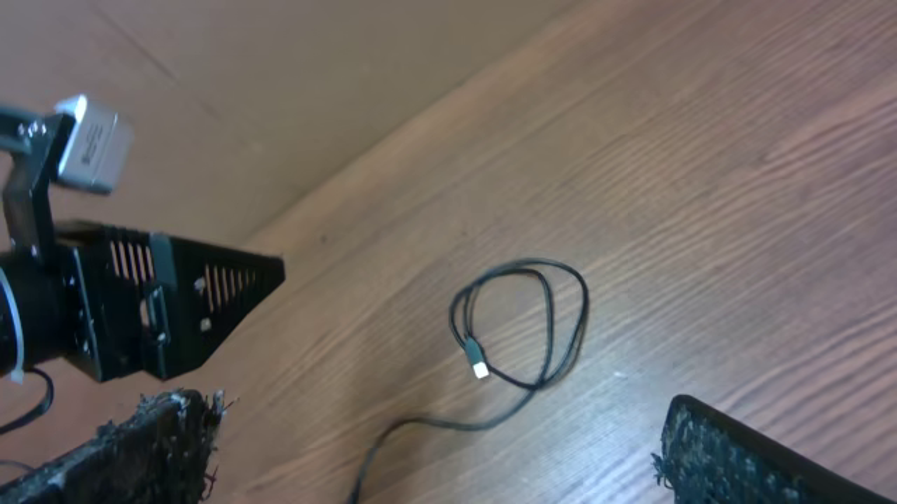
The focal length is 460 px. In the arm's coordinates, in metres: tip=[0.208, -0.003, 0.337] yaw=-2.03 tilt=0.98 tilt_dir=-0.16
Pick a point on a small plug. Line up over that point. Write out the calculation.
Small plug: pixel (471, 347)
Spot straight below the gripper: (614, 475)
Error right in the image ≈ -0.121 m
Error up in the image ≈ 0.121 m
Image right, in the arm's axes = (cos(yaw), sin(yaw)) = (cos(-2.03), sin(-2.03)) = (-0.443, -0.896)
Image up, in the arm's axes = (-sin(yaw), cos(yaw)) = (0.896, -0.443)
Move = error right × image right + error up × image up = -0.121 × (-0.443, -0.896) + 0.121 × (0.896, -0.443) = (0.162, 0.055) m
New position = tip + move = (0.208, -0.003) + (0.162, 0.055) = (0.370, 0.052) m
Distance to move = √(0.162² + 0.055²) = 0.171 m
Lined up before the move (within 0.02 m)? 0.171 ≥ 0.02, so no
